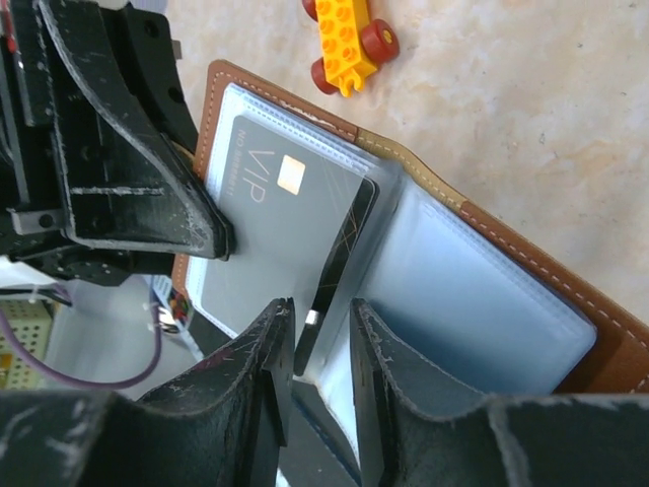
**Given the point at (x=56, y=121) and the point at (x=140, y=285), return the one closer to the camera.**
The point at (x=56, y=121).

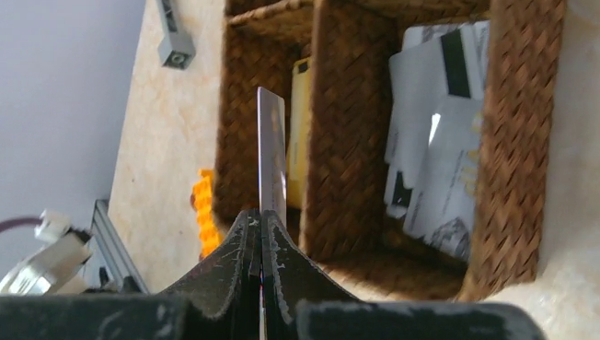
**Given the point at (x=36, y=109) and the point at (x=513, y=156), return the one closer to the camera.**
The point at (x=513, y=156).

